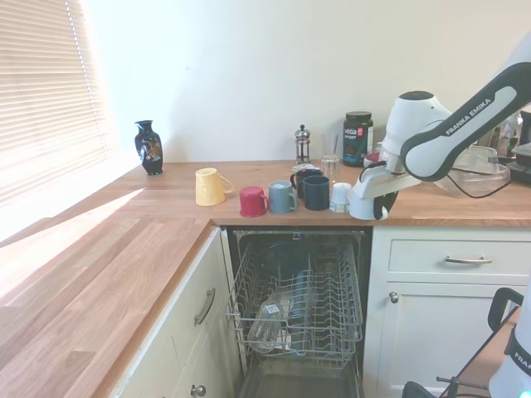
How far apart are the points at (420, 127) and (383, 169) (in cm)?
21.1
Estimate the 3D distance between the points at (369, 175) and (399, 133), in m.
0.161
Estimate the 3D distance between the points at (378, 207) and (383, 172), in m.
0.128
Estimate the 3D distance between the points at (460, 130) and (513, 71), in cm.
18.2
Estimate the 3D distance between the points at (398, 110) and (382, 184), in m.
0.184
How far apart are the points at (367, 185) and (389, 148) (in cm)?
15.2
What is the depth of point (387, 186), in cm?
82.2
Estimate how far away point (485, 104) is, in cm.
51.9
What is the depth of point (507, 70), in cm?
48.6
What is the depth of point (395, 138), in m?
0.642
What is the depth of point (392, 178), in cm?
81.7
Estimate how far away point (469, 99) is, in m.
0.521
